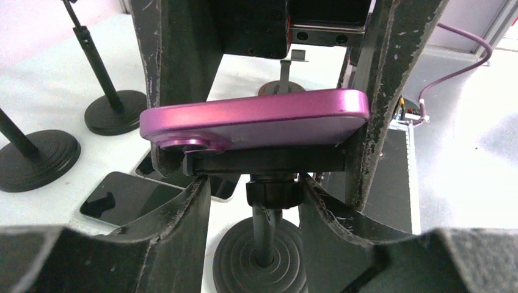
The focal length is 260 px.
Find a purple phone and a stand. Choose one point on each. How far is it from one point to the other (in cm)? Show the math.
Purple phone: at (306, 118), depth ≈ 7.1 cm
Stand: at (112, 114), depth ≈ 44.6 cm
Gap across the image ≈ 27.0 cm
Depth gap = 44.6 - 7.1 = 37.5 cm
Straight-line distance = √(gap across the image² + depth gap²) = √(27.0² + 37.5²) = 46.2 cm
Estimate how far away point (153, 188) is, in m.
0.353
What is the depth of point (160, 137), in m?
0.079
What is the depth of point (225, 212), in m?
0.335
